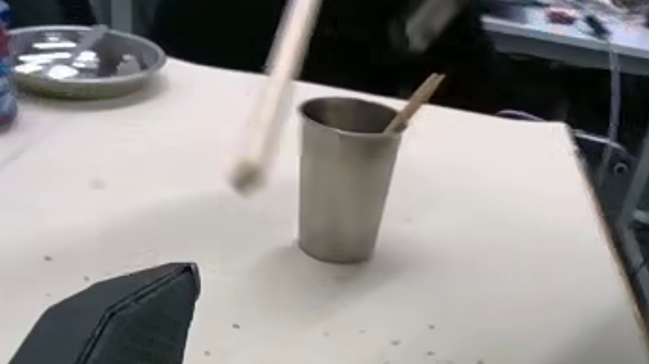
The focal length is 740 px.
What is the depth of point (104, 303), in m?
0.080
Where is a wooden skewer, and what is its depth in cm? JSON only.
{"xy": [402, 119], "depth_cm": 42.7}
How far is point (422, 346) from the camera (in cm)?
37.5
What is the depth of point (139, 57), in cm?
69.2
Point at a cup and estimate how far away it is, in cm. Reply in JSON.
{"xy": [347, 152], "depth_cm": 41.3}
